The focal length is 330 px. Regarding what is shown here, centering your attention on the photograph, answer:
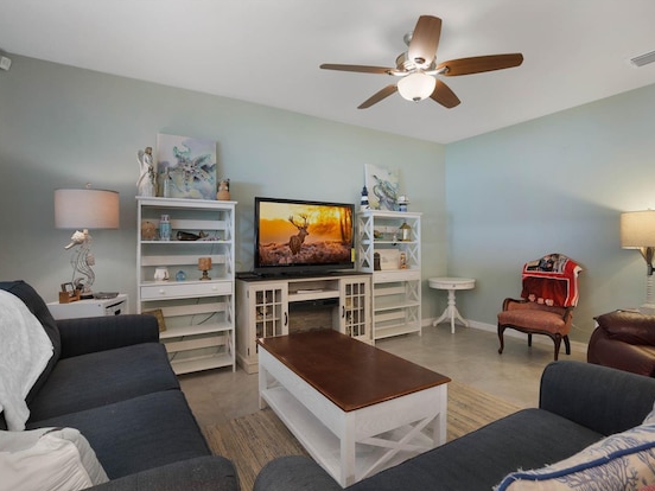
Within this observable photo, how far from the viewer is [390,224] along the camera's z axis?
4.36m

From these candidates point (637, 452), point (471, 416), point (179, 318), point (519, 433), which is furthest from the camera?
point (179, 318)

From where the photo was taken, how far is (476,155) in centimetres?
442

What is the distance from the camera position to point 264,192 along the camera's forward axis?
3.53m

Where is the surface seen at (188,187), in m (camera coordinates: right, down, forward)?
(-1.30, -0.54, 3.14)

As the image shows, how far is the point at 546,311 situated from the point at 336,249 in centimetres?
228

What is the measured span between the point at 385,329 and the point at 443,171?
2.52 meters

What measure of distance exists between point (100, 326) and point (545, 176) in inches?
175

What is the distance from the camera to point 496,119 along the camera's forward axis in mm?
3776

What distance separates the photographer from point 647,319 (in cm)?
213

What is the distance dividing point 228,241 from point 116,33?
1.71m

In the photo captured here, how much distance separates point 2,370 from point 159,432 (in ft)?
1.98

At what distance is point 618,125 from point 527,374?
2601 millimetres

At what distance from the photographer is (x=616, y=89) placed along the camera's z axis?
298 cm

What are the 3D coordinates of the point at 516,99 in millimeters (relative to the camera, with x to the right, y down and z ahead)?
(1911, -1478, 3202)

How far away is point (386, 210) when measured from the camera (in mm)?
4122

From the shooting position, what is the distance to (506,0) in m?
1.88

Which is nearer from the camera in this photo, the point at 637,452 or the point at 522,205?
the point at 637,452

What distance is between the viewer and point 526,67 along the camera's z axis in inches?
102

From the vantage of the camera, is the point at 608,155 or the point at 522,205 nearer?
the point at 608,155

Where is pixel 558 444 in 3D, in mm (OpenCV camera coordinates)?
(792, 680, 1081)

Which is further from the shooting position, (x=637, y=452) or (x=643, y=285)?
(x=643, y=285)

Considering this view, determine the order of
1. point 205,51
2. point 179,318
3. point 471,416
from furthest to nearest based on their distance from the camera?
point 179,318 > point 205,51 > point 471,416
